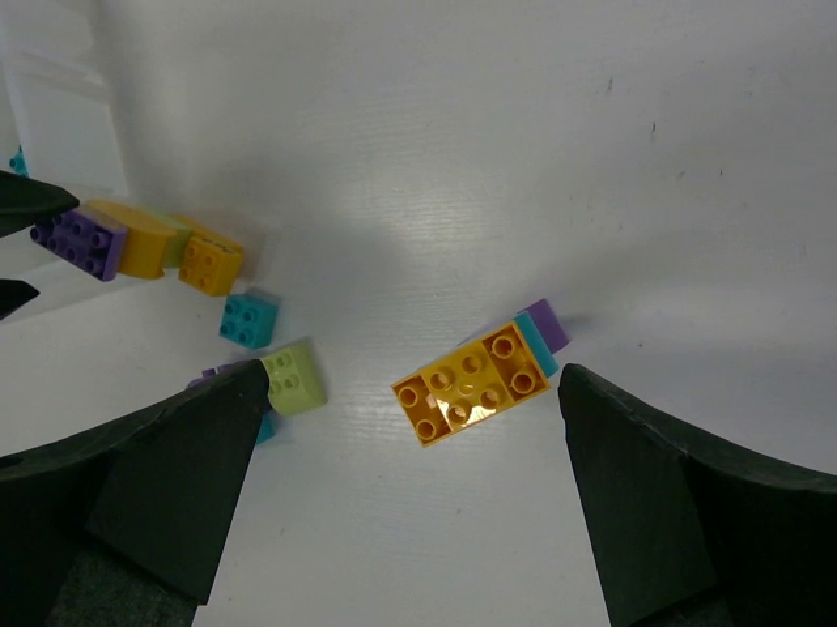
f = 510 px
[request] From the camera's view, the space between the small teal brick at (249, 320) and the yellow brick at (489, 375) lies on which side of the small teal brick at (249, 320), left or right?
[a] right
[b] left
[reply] a
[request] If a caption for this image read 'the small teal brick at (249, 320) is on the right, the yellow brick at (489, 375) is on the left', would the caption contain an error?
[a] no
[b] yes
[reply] b
